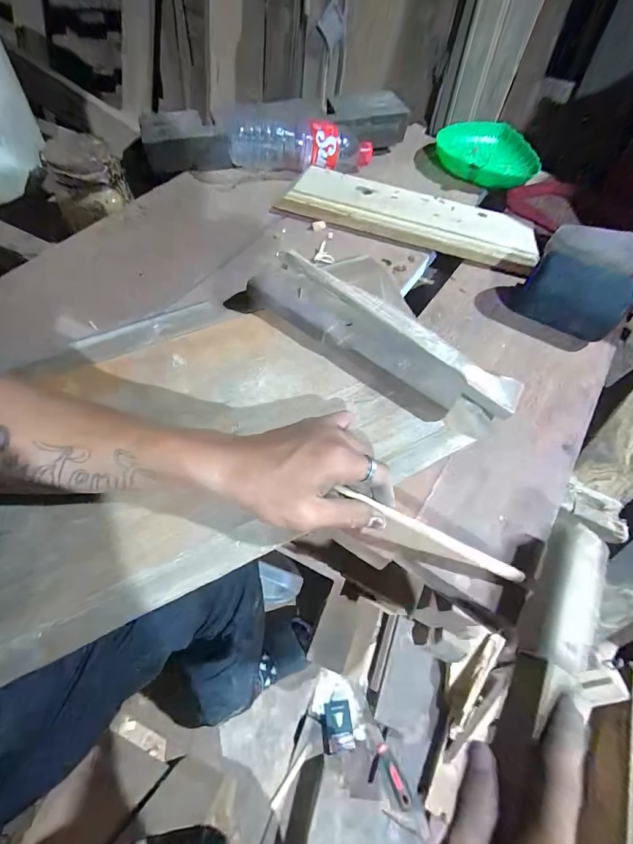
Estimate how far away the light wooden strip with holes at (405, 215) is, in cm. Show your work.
Endpoints: (291, 188), (538, 252)
Real span ≈ 37.4 cm
Apparent span = √((538 − 291)² + (252 − 188)²) = 255 px
Focal length ≈ 360 px
Distance = focal length × real span / apparent span = 360 × 37.4 / 255 = 52.8 cm
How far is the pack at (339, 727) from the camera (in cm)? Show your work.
Endpoints: (332, 699), (340, 751)
Real span ≈ 11.2 cm
Apparent span = √((340 − 332)² + (751 − 699)²) = 53 px
Distance = focal length × real span / apparent span = 360 × 11.2 / 53 = 76.1 cm
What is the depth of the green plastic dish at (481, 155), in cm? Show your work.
Endpoints: (435, 156), (538, 156)
Real span ≈ 18.3 cm
Apparent span = 538 − 435 = 103 px
Distance = focal length × real span / apparent span = 360 × 18.3 / 103 = 64.0 cm
